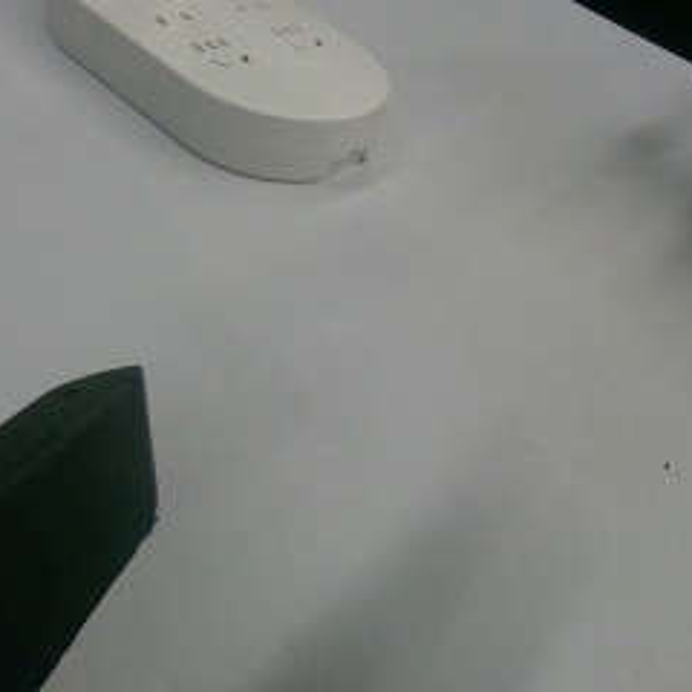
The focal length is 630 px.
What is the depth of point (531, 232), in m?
0.29
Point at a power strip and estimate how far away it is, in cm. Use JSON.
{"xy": [263, 90], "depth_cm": 24.9}
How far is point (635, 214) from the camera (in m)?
0.33
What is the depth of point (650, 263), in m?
0.30
